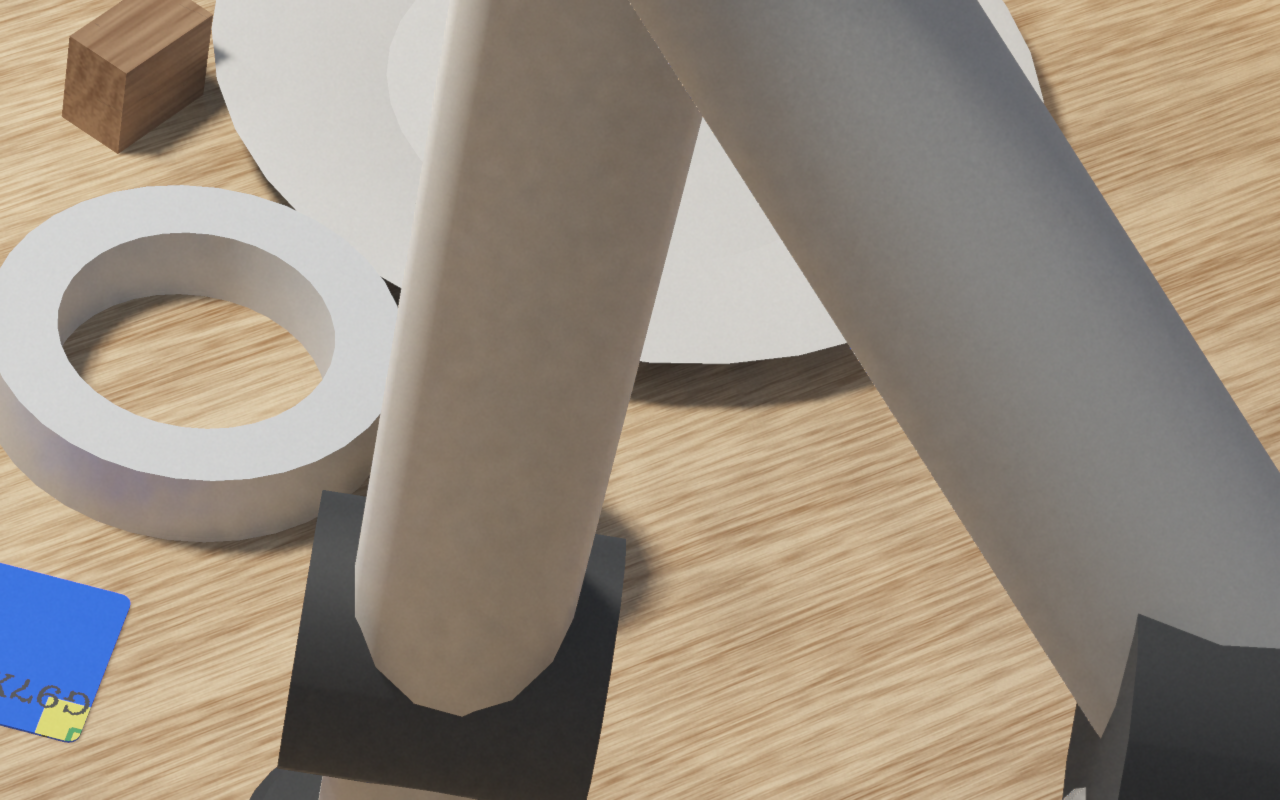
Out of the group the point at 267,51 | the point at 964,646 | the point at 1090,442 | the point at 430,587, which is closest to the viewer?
the point at 1090,442

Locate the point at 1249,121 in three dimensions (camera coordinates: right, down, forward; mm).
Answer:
(186, -85, 1567)

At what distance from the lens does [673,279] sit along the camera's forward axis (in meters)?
1.47

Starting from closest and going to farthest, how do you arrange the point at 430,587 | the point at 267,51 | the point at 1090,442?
the point at 1090,442 < the point at 430,587 < the point at 267,51

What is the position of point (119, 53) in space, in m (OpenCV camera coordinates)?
(-0.149, -0.099, 1.464)

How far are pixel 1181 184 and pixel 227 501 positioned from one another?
0.34m

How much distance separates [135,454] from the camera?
1.36 m

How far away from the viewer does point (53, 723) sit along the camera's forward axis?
1324mm

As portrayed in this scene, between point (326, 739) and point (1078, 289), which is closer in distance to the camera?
point (1078, 289)

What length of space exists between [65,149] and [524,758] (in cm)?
35.5

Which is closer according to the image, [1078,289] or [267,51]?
[1078,289]

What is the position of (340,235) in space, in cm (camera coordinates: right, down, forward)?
(-8.5, -4.6, 144.7)

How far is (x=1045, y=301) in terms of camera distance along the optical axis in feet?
2.84

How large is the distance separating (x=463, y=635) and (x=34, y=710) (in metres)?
0.21

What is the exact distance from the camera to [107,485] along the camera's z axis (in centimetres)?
136.7

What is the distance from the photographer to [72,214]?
4.675ft

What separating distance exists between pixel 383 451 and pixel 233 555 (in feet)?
0.90

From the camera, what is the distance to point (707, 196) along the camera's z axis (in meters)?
1.50

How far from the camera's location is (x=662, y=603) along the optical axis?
1.39 metres

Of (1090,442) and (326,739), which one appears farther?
(326,739)

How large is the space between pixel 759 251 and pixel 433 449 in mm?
415

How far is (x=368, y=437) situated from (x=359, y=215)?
94mm

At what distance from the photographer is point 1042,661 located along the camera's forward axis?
1.39m
